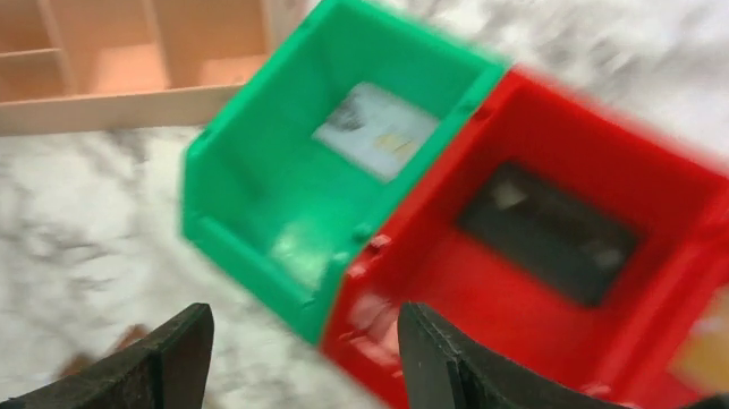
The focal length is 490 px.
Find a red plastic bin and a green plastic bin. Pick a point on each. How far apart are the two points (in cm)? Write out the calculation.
Red plastic bin: at (483, 290), depth ~ 29.1 cm
Green plastic bin: at (296, 186), depth ~ 34.3 cm
Gap in the image plane ~ 13.3 cm
Depth gap = 34.3 - 29.1 = 5.2 cm
Straight-line distance = sqrt(gap in the image plane**2 + depth gap**2) = sqrt(13.3**2 + 5.2**2) = 14.3 cm
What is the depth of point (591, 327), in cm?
27.0
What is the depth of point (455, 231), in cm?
30.5
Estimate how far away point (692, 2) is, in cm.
32.8
